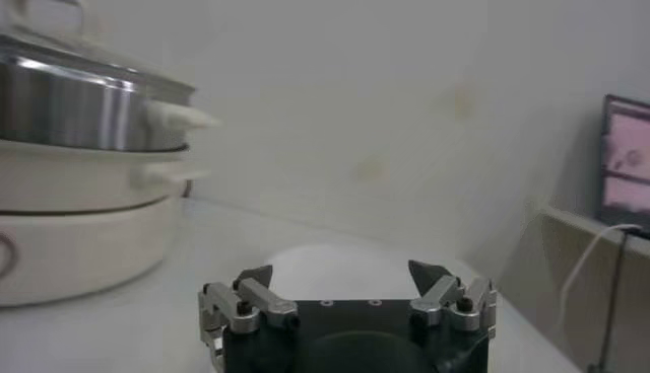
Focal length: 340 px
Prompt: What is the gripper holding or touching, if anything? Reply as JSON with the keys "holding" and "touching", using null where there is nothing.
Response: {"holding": null, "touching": null}

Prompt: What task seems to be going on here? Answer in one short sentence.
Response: It may be a kitchen task involving the stacked pot, but the gripper is empty and the exact task isn't clear.

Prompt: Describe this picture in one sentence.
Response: A black and silver robot gripper with its jaws open is over a white surface, with a stacked cream and metal cooking pot on the left, a plain wall behind and part of a screen on the right.

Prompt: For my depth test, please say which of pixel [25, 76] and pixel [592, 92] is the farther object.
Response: Pixel [592, 92]

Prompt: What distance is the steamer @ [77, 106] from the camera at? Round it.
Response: Approx. 27 cm

